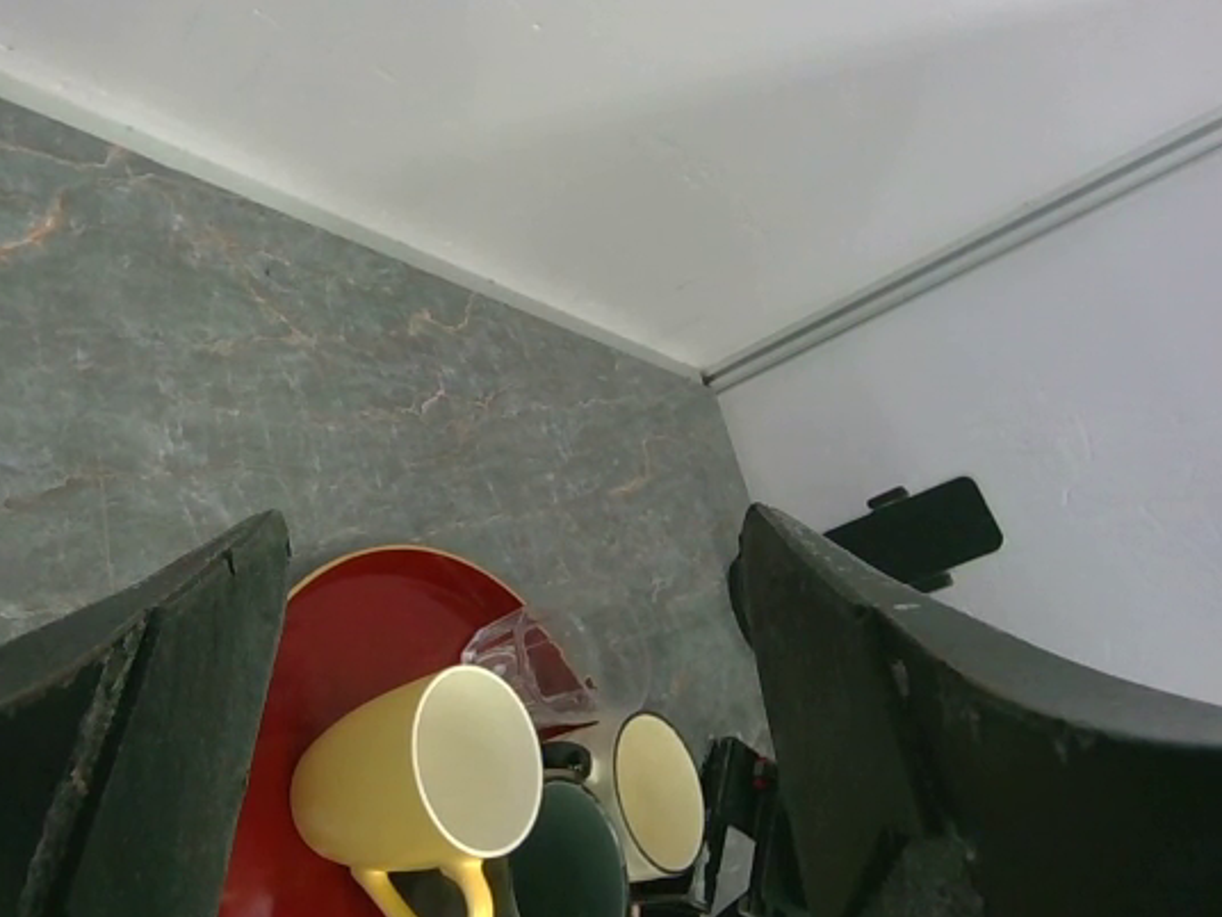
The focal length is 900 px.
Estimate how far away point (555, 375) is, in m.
0.794
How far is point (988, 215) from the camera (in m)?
0.910
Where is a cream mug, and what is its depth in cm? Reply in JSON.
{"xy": [422, 781], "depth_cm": 36.5}
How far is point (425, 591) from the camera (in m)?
0.553
